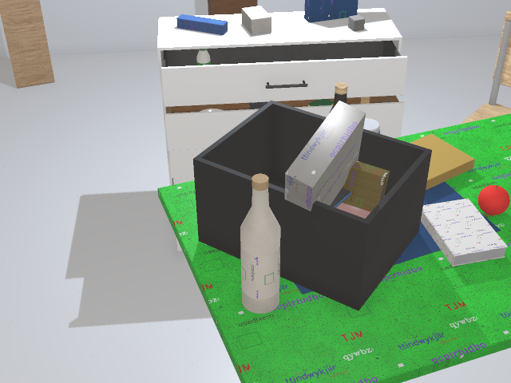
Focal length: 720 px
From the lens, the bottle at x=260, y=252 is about 1.34 meters away.
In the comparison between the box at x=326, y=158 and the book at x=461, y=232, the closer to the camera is the box.
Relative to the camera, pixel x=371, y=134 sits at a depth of 1.56 meters.
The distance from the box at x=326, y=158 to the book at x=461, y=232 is 0.44 meters.
